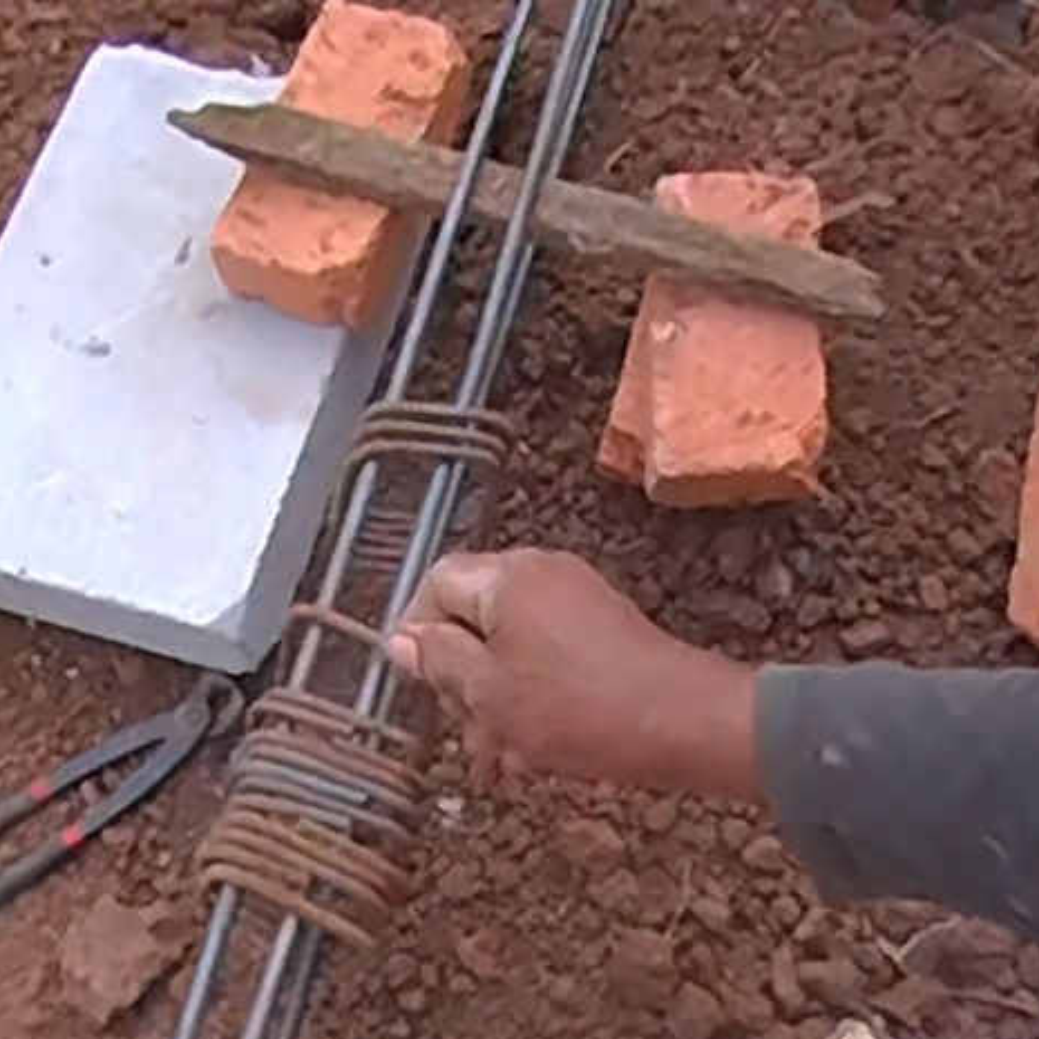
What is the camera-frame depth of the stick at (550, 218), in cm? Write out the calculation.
Opposite edges: (168, 114), (883, 303)
True size across the line of sight: about 34.9 cm
Size in pixels = sqrt((883 - 168)^2 + (303 - 114)^2) = 740 px
Focal length: about 1400 px
Depth = focal length * true size / size in pixels = 1400 * 34.9 / 740 = 66.0 cm
